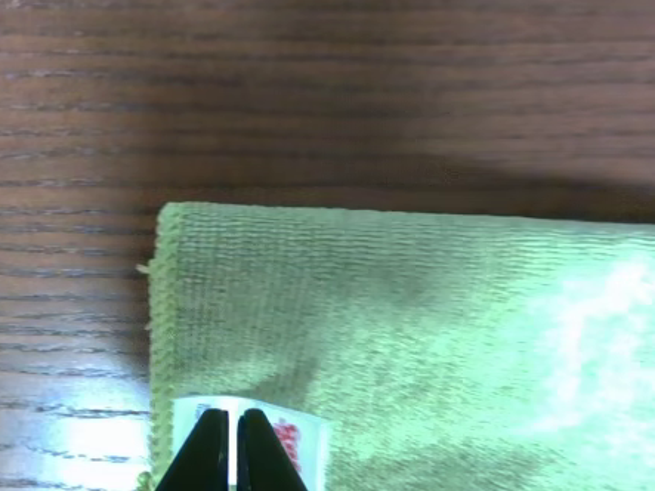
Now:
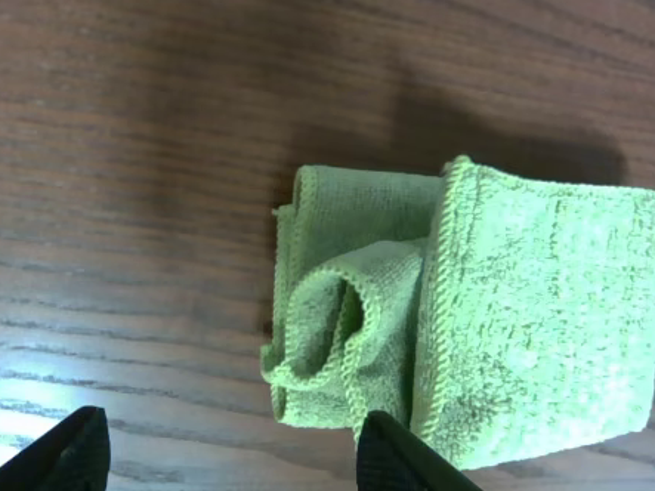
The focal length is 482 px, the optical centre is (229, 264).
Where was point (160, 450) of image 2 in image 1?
out of view
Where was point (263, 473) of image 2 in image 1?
out of view
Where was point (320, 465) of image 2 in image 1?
out of view
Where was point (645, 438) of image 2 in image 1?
out of view
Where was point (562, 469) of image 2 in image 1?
out of view
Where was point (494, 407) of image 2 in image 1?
out of view
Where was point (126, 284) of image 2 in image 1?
out of view
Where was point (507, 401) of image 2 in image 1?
out of view
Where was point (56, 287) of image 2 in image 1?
out of view
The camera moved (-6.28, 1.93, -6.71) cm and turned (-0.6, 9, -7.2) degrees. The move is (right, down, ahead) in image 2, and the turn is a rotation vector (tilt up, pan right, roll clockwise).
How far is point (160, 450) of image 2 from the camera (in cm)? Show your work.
Match in image 1: out of view, so can't triangulate
Estimated depth ≈ 19.2 cm
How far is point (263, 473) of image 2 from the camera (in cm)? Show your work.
Match in image 1: out of view, so can't triangulate
Estimated depth ≈ 20.2 cm
